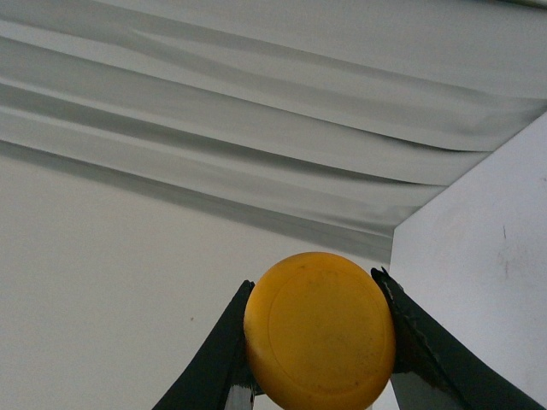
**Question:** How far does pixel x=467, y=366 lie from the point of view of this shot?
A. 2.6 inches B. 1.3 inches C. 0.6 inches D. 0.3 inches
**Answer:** A

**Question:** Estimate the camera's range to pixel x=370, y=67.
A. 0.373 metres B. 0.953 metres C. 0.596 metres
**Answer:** A

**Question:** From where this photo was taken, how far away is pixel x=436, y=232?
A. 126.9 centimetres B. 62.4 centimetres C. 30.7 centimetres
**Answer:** B

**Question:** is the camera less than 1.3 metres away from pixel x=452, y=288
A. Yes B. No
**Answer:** A

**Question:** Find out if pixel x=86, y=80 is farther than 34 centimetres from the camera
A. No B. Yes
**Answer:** B

